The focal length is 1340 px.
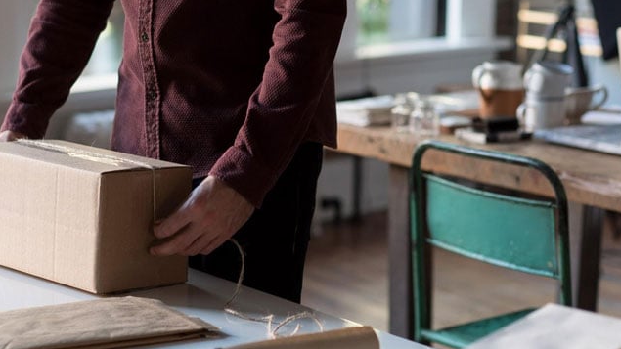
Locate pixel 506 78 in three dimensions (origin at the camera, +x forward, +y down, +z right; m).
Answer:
(3.31, -0.23, 0.48)

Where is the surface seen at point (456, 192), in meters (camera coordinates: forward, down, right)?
(2.67, 0.04, 0.29)

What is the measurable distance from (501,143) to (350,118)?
403mm

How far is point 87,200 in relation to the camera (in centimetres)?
168

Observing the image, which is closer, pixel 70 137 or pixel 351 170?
pixel 70 137

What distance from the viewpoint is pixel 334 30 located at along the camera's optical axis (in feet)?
6.11

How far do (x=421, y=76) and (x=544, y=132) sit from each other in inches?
108

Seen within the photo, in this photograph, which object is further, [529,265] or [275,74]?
[529,265]

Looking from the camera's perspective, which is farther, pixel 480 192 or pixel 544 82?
pixel 544 82

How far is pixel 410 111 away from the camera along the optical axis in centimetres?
323

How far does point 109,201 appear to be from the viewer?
168 cm

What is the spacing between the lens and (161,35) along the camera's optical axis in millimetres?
1974

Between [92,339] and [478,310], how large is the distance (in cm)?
305

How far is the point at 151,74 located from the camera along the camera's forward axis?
6.60ft

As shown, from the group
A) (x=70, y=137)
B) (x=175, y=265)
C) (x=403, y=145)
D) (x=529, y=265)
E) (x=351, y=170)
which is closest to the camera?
(x=175, y=265)

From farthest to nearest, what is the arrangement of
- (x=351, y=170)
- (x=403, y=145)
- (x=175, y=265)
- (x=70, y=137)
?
(x=351, y=170) > (x=70, y=137) > (x=403, y=145) > (x=175, y=265)

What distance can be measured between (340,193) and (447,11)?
3.38ft

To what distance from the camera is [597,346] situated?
122 cm

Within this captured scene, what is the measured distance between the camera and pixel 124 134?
2121mm

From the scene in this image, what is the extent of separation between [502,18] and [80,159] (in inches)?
188

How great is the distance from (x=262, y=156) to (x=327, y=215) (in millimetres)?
3722

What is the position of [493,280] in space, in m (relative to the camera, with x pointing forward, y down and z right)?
(4.83, 0.38, 0.65)

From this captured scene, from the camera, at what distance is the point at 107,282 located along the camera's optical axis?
1.71 m
